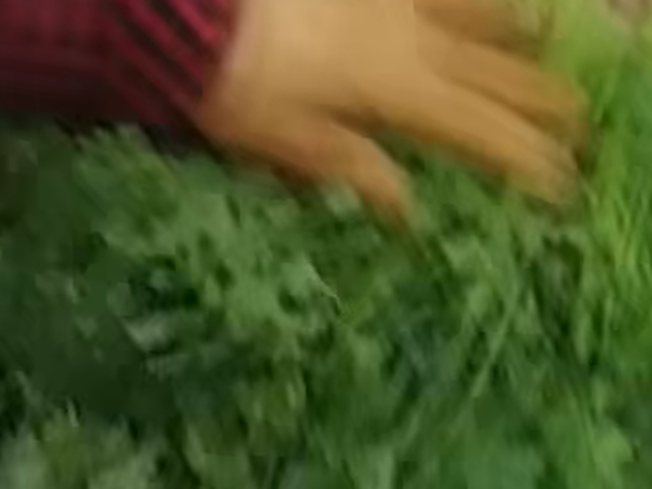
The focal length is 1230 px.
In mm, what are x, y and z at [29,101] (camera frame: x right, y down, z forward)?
(-97, -48, 423)

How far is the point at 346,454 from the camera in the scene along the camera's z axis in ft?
1.303

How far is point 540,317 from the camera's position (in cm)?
44.4

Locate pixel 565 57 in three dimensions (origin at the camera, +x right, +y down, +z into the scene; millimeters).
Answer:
(97, -76, 488)

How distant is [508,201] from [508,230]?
0.013m

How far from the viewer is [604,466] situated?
410 millimetres

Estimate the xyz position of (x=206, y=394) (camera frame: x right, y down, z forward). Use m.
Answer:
(-0.039, 0.050, 0.424)

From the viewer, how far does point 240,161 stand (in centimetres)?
44.7

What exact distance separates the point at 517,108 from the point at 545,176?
2.9 centimetres

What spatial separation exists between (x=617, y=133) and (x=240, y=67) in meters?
0.152

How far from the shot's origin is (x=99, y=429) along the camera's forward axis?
1.444ft

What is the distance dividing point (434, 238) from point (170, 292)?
0.093m

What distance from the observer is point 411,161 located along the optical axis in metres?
0.457

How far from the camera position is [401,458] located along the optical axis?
408 millimetres

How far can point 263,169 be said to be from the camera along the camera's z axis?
1.466ft

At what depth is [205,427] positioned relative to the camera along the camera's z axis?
0.422 metres
